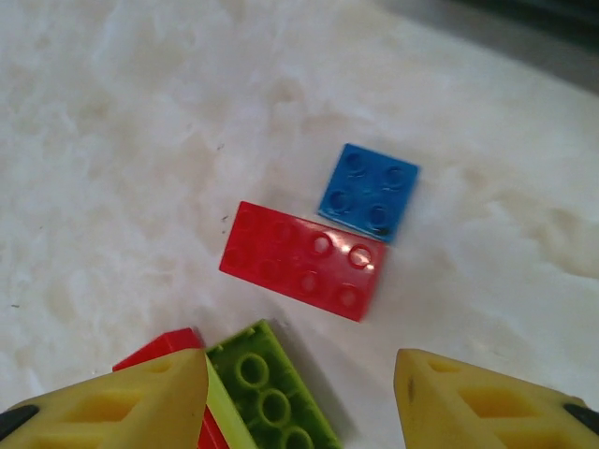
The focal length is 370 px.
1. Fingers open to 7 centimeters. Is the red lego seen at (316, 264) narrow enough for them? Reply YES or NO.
YES
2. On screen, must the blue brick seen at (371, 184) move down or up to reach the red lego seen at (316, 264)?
down
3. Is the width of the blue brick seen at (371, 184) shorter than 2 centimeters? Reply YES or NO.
NO
